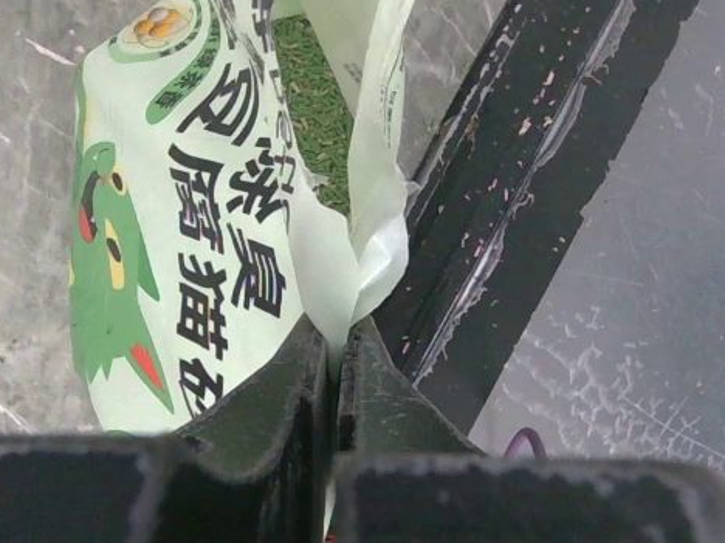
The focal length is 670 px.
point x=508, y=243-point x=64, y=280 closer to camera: point x=64, y=280
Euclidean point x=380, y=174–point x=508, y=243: 31.0 centimeters
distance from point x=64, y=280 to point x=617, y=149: 35.0 centimeters
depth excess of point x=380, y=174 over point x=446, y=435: 5.5 centimeters
